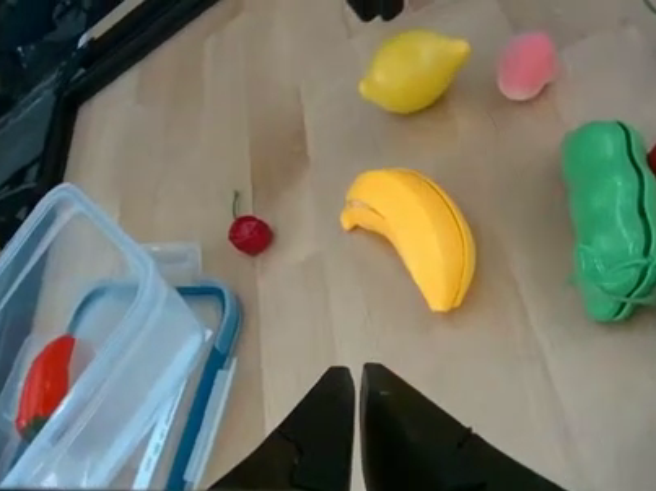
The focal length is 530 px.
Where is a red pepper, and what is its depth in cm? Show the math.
Location: (46, 387)
Endpoints: (25, 439), (66, 335)
Apparent size = sqrt((66 - 25)^2 + (439 - 335)^2) = 112 px
Physical size ≈ 7.9 cm
Distance from the camera = focal length * physical size / apparent size = 530 * 7.9 / 112 = 37.4 cm
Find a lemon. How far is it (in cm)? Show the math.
Location: (422, 57)
Endpoints: (379, 50), (448, 87)
Apparent size = sqrt((448 - 379)^2 + (87 - 50)^2) = 78 px
Physical size ≈ 4.3 cm
Distance from the camera = focal length * physical size / apparent size = 530 * 4.3 / 78 = 29.2 cm
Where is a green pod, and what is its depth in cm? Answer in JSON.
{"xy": [609, 179], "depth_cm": 20.5}
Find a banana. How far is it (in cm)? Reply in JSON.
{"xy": [399, 205], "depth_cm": 25.0}
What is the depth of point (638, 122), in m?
0.23
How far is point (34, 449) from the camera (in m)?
0.24
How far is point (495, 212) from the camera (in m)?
0.26
